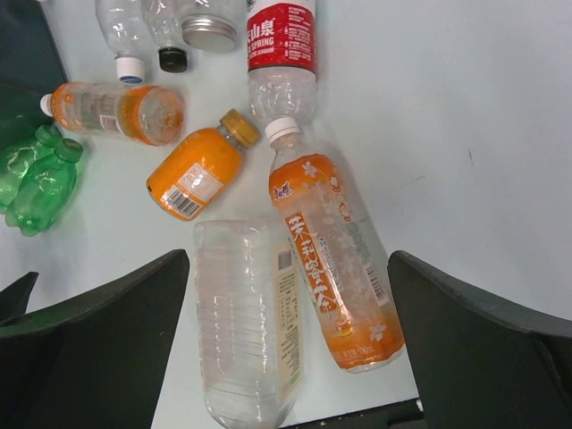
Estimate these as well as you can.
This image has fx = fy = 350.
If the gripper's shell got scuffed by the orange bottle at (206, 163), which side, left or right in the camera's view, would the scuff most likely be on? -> Left
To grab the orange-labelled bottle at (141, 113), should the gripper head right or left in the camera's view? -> Left
